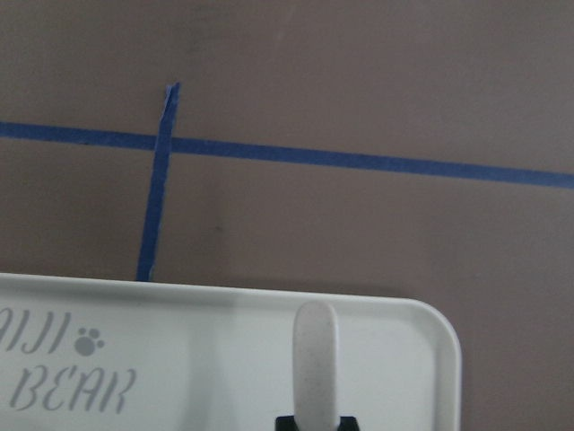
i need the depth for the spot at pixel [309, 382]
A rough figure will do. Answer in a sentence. The camera is separated from the spot at pixel [309, 382] by 0.15m.
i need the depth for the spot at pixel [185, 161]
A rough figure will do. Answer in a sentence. The camera is separated from the spot at pixel [185, 161] by 0.26m.
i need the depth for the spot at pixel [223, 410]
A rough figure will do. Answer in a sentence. The camera is separated from the spot at pixel [223, 410] by 0.24m.
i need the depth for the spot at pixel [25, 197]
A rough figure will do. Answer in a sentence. The camera is separated from the spot at pixel [25, 197] by 0.25m.
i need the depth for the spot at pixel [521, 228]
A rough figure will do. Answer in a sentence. The camera is separated from the spot at pixel [521, 228] by 0.27m.
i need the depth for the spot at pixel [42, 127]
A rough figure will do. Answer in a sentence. The camera is separated from the spot at pixel [42, 127] by 0.26m.
